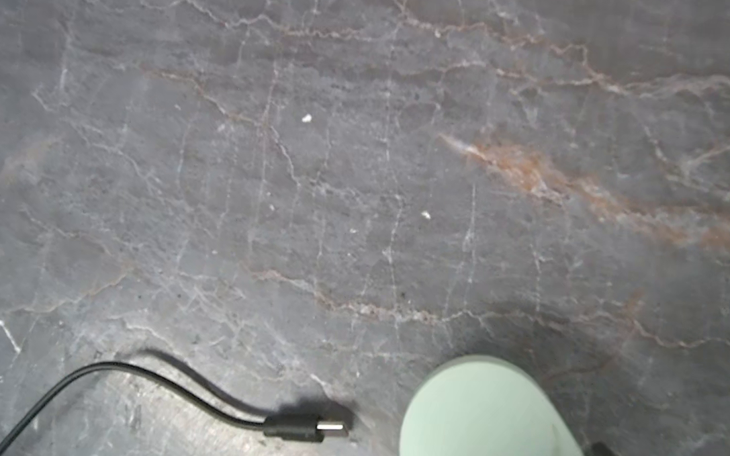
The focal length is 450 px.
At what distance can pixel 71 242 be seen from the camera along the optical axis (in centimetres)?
13.7

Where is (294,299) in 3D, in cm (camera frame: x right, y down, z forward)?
(-2.0, 2.0, 13.9)

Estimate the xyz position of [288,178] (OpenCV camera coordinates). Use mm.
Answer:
(-22, -14, 140)

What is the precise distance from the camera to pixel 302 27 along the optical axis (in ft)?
0.47

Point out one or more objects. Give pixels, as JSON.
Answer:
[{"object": "black cable", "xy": [108, 365]}]

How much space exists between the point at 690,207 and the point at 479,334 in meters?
0.08

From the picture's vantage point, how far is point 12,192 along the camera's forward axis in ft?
0.45

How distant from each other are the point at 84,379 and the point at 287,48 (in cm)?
10.6

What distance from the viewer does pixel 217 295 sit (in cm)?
13.8

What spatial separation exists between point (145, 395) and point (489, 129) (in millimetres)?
126

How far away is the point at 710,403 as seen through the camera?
5.36 inches

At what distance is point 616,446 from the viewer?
13.6 centimetres

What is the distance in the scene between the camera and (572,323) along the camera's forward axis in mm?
139

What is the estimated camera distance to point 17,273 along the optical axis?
0.14 meters

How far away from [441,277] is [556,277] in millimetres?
38
